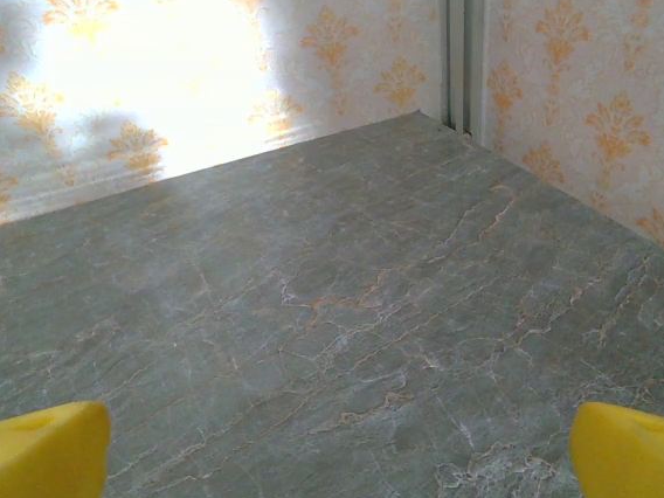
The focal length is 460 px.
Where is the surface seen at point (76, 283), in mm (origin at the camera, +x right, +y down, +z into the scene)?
(-189, 26, 339)

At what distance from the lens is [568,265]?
0.274 m

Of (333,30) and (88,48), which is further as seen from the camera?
(333,30)

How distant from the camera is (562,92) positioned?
386 mm

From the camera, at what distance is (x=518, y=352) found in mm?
227

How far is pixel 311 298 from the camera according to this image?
0.935 ft

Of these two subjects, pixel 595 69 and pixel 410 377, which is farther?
pixel 595 69

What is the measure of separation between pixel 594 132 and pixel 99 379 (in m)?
0.397

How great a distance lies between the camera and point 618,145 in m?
0.345

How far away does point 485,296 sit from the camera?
0.264 meters

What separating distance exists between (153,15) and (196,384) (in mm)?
335

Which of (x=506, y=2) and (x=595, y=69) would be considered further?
(x=506, y=2)

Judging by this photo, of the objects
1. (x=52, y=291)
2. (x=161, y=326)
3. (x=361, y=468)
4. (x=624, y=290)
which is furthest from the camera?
(x=52, y=291)

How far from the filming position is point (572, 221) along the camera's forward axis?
0.310 meters

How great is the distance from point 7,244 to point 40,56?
0.547 feet

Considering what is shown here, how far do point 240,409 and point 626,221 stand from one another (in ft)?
1.076

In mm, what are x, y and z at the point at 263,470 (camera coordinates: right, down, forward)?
(-30, 96, 197)

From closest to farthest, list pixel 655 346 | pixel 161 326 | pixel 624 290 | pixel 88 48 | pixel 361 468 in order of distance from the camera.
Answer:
1. pixel 361 468
2. pixel 655 346
3. pixel 624 290
4. pixel 161 326
5. pixel 88 48

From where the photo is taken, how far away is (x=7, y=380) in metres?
0.266

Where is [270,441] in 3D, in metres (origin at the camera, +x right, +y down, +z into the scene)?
(-0.028, 0.088, 0.208)

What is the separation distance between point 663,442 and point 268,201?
0.353 m

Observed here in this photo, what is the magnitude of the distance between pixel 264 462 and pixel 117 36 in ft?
1.259

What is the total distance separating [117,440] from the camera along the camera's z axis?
0.221 m
